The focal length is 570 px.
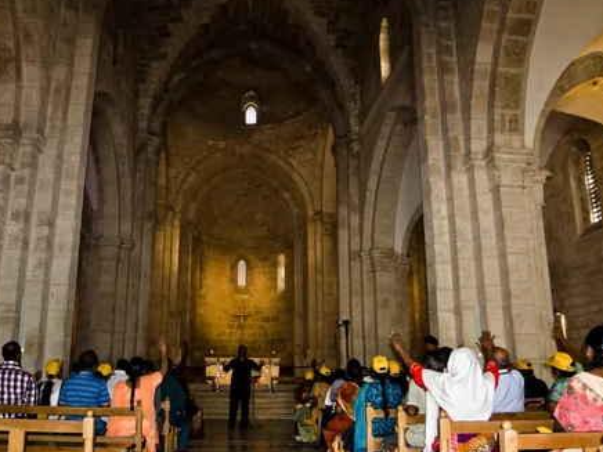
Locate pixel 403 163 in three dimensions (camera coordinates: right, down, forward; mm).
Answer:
(2889, -1773, 16545)

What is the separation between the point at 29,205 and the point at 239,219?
19689 millimetres

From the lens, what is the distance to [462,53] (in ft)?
36.6

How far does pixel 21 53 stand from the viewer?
9801 millimetres

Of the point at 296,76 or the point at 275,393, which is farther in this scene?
the point at 296,76

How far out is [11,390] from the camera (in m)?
5.93

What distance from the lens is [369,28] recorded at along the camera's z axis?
17952 millimetres

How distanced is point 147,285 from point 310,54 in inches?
375

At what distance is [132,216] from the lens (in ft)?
55.8

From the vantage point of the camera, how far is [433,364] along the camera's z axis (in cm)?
544

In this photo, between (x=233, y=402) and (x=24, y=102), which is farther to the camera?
(x=233, y=402)

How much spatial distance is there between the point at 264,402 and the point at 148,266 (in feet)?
18.2

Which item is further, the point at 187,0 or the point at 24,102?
the point at 187,0

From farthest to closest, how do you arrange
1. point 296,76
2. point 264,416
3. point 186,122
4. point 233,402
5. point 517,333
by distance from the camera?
point 186,122, point 296,76, point 264,416, point 233,402, point 517,333

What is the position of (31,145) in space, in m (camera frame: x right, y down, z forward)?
(-4.72, -1.40, 9.68)

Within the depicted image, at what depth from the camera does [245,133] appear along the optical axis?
996 inches

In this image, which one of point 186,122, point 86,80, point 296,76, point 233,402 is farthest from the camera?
point 186,122

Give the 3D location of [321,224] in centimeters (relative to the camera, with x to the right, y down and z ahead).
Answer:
(83, -5, 2425)

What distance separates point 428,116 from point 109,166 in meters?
9.58

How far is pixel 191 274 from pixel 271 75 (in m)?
9.81

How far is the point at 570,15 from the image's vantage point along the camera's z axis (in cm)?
1117

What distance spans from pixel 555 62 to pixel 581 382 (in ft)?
29.6

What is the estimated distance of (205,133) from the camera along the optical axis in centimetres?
2523
